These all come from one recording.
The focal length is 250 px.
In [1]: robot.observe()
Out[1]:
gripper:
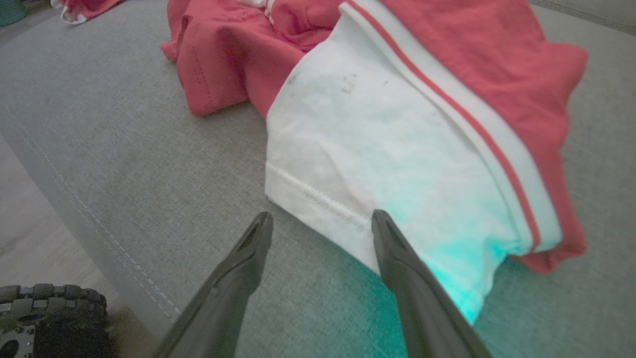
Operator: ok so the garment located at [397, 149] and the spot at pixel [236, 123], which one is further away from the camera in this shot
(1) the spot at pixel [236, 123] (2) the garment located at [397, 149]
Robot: (1)
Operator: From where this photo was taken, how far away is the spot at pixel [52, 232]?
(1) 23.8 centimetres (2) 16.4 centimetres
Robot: (2)
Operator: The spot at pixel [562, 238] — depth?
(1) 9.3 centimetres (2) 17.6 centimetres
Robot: (1)
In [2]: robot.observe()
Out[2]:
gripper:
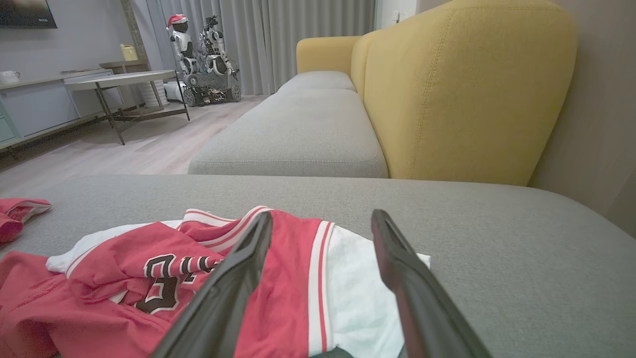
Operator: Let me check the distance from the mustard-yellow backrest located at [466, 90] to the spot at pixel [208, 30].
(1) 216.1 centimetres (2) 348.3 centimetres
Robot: (2)
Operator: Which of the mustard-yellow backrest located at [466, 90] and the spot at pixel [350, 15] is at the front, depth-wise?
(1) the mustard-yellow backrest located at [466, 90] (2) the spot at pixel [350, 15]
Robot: (1)
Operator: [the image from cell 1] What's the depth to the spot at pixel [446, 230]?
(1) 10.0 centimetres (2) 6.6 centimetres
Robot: (1)
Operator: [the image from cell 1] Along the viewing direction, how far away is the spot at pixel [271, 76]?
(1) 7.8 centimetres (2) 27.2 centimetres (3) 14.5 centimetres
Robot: (3)
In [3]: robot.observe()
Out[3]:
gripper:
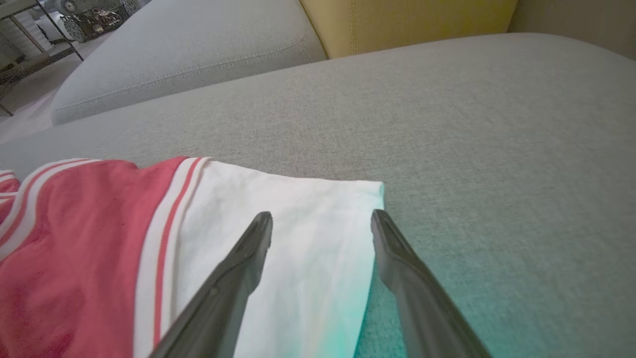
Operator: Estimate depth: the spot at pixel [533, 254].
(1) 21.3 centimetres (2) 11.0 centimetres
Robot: (2)
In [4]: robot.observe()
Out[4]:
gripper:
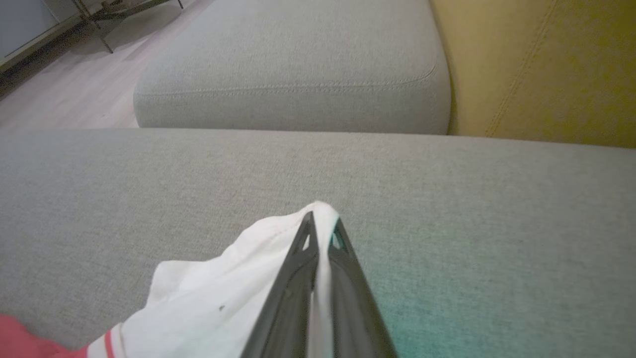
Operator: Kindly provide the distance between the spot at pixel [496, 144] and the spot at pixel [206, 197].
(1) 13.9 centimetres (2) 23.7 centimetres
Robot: (2)
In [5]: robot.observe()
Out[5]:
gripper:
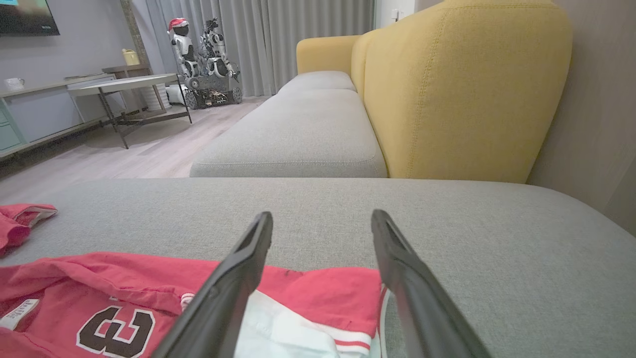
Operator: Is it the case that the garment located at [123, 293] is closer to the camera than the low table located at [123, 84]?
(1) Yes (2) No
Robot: (1)
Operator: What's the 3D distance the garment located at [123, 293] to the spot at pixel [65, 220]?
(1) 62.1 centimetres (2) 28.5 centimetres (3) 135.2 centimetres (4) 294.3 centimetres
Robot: (2)
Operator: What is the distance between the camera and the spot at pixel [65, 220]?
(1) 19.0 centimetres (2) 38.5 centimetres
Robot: (2)
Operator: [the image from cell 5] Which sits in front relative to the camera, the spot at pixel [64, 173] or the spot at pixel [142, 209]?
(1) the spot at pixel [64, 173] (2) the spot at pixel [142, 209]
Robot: (2)
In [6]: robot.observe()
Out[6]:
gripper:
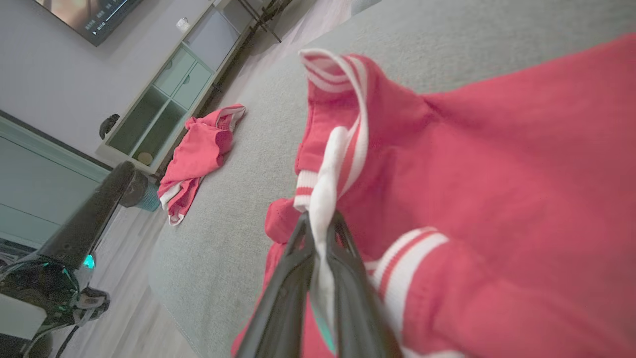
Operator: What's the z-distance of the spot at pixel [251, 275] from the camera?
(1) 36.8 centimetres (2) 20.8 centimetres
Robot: (2)
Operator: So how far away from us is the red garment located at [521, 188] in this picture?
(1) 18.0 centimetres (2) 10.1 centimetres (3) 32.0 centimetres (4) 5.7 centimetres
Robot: (2)
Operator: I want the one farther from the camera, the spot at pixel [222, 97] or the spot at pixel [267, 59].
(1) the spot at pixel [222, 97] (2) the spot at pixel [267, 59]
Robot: (1)
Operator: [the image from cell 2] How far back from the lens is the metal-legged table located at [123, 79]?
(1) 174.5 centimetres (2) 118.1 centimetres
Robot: (1)
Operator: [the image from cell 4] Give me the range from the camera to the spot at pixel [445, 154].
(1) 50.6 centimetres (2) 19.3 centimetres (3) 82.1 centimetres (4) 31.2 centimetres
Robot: (2)
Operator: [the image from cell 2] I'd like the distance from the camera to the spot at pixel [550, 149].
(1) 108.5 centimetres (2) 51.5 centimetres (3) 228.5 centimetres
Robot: (2)
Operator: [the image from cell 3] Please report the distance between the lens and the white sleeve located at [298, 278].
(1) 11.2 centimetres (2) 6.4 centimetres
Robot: (1)
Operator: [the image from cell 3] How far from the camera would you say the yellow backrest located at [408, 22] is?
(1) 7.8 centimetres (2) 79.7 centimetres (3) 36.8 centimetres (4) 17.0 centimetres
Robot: (3)
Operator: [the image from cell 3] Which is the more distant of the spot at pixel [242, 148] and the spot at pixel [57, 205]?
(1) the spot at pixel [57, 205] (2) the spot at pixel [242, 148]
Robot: (2)
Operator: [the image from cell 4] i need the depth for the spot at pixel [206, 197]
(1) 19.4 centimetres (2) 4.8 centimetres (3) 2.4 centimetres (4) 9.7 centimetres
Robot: (1)
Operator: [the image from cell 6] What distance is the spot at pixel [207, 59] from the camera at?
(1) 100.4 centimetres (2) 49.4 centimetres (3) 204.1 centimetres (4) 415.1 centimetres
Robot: (3)
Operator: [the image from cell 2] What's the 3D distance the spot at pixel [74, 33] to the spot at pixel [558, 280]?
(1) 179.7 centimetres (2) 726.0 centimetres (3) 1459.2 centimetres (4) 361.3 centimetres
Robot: (4)
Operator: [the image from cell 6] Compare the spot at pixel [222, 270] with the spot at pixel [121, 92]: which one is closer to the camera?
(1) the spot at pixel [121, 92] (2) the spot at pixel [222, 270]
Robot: (2)
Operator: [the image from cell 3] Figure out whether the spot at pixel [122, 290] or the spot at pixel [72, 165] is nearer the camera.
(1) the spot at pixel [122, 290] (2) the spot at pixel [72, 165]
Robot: (1)
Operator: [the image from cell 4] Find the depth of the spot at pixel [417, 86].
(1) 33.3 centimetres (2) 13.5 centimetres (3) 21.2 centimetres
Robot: (1)
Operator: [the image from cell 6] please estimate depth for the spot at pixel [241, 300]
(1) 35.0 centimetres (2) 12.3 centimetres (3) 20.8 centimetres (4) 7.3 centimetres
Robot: (3)
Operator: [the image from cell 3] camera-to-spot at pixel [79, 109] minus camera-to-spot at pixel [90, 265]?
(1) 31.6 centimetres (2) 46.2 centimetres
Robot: (1)
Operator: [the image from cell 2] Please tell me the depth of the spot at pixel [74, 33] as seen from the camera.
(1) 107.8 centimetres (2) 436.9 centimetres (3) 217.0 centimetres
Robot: (3)
